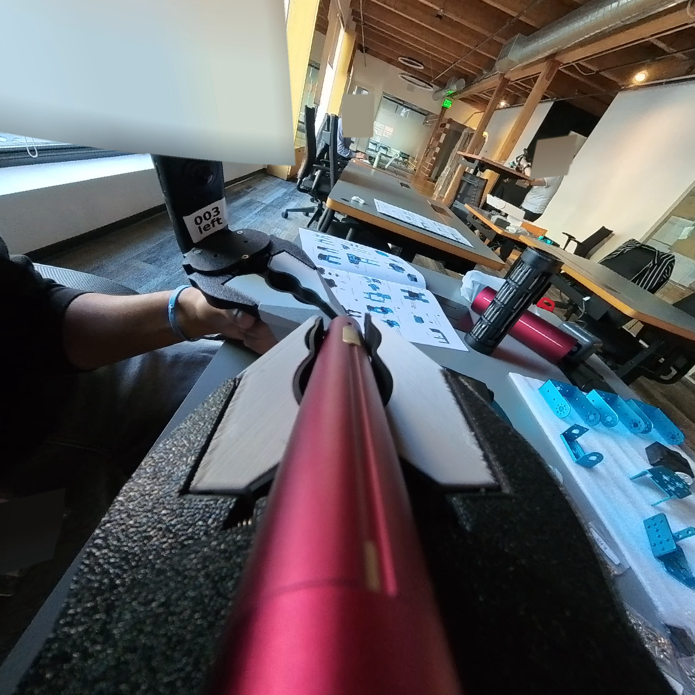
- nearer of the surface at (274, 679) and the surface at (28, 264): the surface at (274, 679)
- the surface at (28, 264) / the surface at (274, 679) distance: 468 mm
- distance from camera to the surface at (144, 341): 335 mm
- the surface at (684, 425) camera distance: 2323 mm
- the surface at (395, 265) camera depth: 699 mm
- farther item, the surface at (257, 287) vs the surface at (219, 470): the surface at (257, 287)
